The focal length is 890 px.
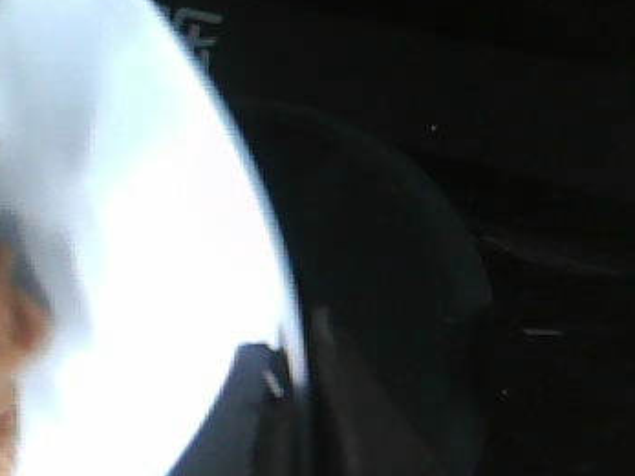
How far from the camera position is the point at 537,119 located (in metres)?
0.192

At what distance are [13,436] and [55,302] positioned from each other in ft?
0.083

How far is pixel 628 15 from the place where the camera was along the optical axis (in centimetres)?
18.8

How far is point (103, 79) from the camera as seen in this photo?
136mm

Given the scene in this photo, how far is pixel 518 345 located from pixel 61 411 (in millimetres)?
92

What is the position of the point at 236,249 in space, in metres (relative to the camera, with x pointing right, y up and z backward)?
(-0.012, -0.002, -0.130)

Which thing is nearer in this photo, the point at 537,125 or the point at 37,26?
the point at 37,26

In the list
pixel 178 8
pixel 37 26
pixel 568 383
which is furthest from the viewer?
pixel 178 8

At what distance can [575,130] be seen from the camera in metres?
0.189

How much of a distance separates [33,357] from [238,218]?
53mm

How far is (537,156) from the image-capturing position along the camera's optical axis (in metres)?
0.191

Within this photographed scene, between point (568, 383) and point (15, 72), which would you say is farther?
point (568, 383)

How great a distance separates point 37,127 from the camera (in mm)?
148

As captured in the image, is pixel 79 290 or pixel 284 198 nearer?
pixel 79 290

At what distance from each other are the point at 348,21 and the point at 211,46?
0.035 meters

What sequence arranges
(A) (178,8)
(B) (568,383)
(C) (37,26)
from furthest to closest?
(A) (178,8)
(B) (568,383)
(C) (37,26)

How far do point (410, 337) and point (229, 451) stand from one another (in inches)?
4.42

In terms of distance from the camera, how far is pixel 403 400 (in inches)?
7.66

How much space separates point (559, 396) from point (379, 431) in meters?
0.105

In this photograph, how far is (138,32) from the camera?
0.130 meters

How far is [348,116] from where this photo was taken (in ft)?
0.664

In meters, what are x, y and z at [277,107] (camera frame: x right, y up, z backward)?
(-0.009, 0.031, -0.208)

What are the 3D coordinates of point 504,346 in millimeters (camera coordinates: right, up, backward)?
(39, -22, -190)
